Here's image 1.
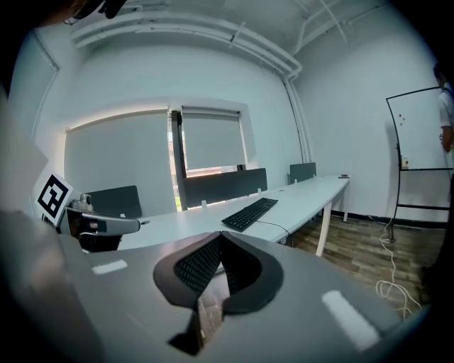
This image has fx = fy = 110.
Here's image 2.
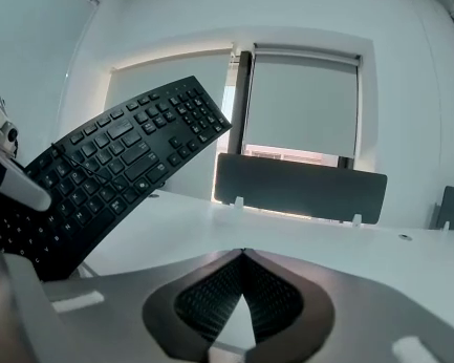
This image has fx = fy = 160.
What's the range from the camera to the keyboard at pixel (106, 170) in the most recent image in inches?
6.7
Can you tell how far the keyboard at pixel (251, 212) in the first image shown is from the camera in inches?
22.0
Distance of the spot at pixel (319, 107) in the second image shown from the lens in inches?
30.5
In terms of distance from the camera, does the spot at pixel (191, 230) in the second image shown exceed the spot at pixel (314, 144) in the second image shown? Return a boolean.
false
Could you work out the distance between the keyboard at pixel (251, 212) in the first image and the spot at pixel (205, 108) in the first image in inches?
44.4
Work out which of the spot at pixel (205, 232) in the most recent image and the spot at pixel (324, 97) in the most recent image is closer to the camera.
spot at pixel (205, 232) in the most recent image
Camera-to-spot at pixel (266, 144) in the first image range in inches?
45.6
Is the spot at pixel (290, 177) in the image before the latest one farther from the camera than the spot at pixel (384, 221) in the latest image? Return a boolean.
true
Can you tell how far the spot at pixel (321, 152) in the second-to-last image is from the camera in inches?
55.8
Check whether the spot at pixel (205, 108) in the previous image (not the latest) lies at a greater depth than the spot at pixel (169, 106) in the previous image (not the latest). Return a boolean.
true
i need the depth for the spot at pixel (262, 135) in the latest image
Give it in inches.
35.6
